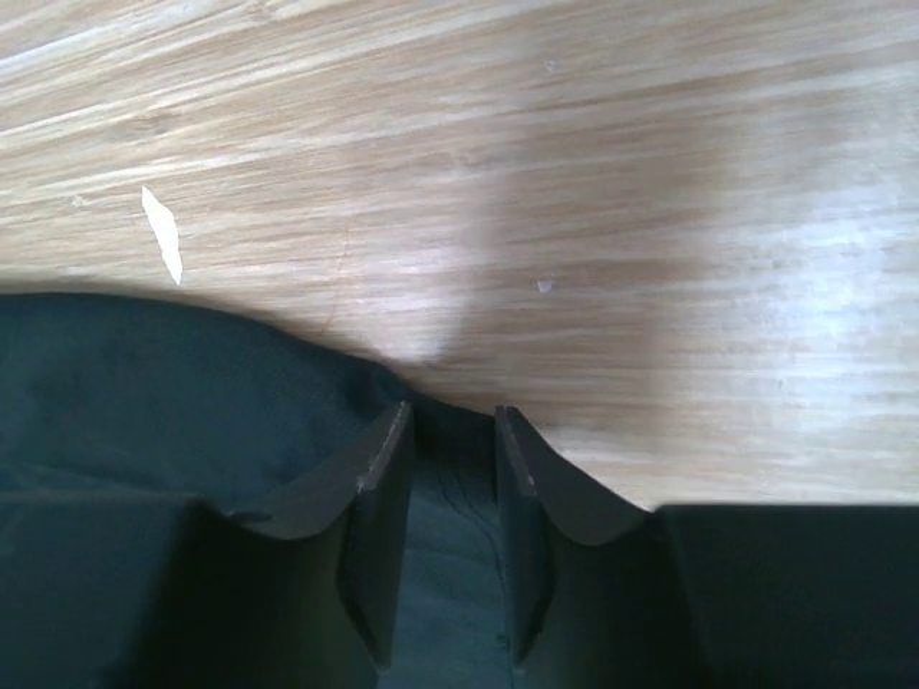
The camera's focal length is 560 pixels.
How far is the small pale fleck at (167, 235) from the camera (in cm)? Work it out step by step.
Real size ≈ 2.5 cm
Endpoints: (151, 193), (182, 273)
Apparent size = √((182 - 151)² + (273 - 193)²) = 86 px
Distance = focal length · real size / apparent size = 560 · 2.5 / 86 = 16.3 cm
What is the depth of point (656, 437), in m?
0.140
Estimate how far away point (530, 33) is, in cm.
11.0
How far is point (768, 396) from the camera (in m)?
0.125
